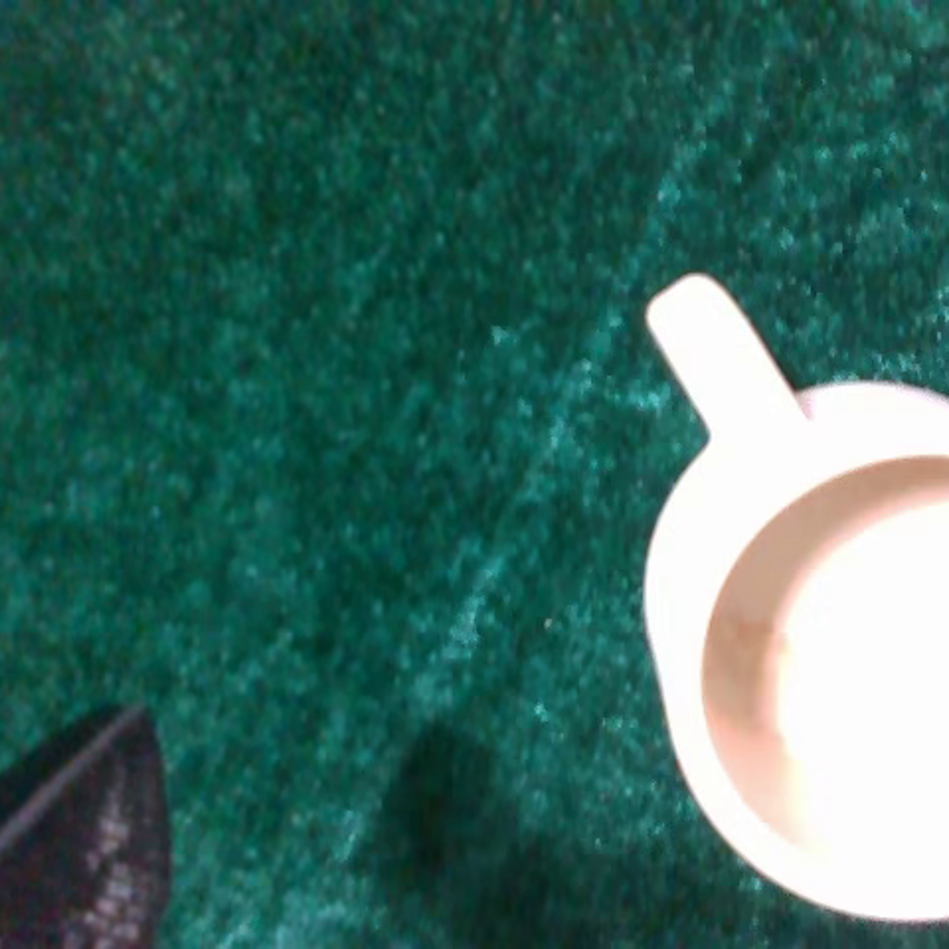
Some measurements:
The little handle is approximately 1 cm in width.
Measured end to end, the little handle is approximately 2 cm.
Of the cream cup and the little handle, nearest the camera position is the little handle.
